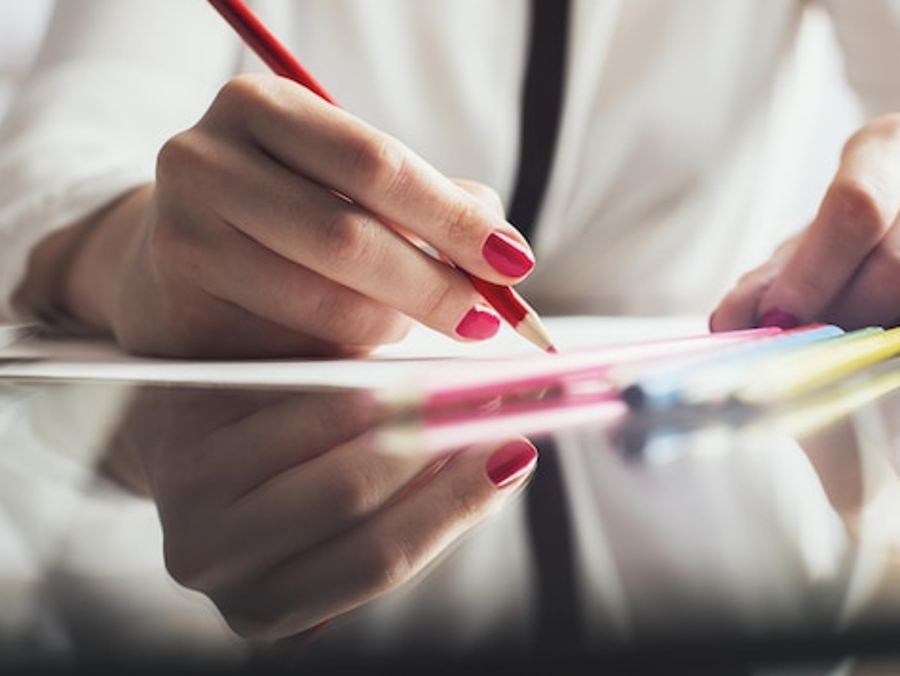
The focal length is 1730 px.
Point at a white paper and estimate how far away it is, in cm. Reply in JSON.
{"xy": [323, 375], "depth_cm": 51.2}
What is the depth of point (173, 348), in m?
0.581
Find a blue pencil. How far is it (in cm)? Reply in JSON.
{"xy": [699, 367], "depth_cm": 44.7}
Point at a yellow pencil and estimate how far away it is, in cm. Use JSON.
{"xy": [825, 365], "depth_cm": 46.2}
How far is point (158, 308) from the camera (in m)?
0.578
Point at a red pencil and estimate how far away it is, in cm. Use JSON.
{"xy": [304, 78], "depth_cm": 56.2}
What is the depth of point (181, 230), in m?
0.557
